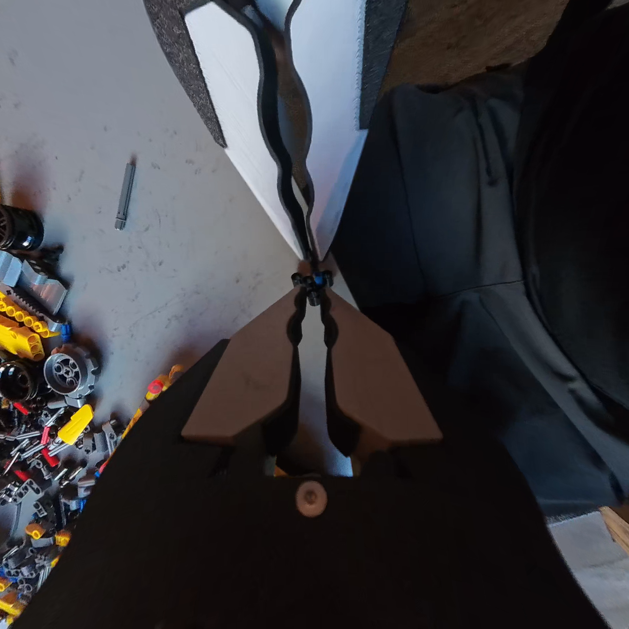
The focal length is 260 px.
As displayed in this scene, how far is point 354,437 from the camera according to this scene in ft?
0.227

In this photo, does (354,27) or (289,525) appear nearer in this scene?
(289,525)

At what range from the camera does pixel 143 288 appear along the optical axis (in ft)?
0.611

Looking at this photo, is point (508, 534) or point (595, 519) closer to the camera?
point (508, 534)

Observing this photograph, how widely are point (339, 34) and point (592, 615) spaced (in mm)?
150

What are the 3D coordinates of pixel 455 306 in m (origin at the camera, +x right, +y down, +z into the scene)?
(0.146, -0.009, 0.273)

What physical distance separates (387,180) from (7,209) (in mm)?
293

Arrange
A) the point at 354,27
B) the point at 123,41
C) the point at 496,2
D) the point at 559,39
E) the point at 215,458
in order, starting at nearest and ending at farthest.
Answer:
the point at 215,458 → the point at 354,27 → the point at 123,41 → the point at 559,39 → the point at 496,2

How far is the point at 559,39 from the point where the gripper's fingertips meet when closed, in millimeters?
313

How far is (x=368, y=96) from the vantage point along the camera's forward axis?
9.5 centimetres

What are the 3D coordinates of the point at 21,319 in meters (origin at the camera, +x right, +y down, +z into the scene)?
(-0.211, 0.004, 0.190)

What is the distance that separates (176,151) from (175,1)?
89 mm

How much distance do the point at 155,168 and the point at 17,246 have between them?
11.4 cm

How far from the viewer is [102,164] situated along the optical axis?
0.180m

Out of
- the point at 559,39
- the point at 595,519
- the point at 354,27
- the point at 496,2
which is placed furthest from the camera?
the point at 595,519

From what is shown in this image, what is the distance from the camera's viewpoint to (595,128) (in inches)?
6.74

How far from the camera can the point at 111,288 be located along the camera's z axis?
190 mm

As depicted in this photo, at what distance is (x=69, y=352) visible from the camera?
0.612ft

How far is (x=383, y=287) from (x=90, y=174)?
0.899 feet

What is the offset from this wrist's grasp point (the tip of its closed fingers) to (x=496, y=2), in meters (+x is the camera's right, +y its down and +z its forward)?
(0.475, -0.800, 0.537)

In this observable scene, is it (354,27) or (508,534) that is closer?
(508,534)

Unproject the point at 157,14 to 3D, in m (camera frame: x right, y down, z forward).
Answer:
(-0.057, -0.108, 0.095)

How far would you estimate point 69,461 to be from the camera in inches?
8.34

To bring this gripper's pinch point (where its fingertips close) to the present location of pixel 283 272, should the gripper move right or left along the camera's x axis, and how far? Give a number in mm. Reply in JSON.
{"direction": "left", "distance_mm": 20}

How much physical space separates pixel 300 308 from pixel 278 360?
37mm

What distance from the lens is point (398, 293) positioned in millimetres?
310

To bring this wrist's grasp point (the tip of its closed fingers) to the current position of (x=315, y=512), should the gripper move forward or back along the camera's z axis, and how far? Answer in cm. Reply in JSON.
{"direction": "back", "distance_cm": 10.1}
